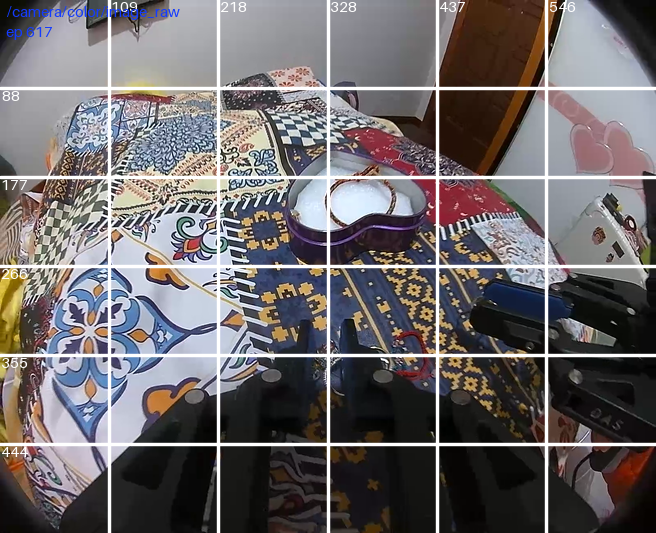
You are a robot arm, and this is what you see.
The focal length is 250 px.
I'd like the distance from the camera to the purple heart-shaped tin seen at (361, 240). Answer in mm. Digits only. 164
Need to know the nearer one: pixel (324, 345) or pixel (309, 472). pixel (309, 472)
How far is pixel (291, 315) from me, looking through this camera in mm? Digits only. 145
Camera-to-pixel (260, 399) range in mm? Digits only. 67
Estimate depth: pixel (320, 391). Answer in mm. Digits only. 117
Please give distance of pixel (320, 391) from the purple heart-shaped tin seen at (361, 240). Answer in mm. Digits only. 96
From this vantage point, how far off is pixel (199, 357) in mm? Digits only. 111
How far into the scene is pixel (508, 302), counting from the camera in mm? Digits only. 123
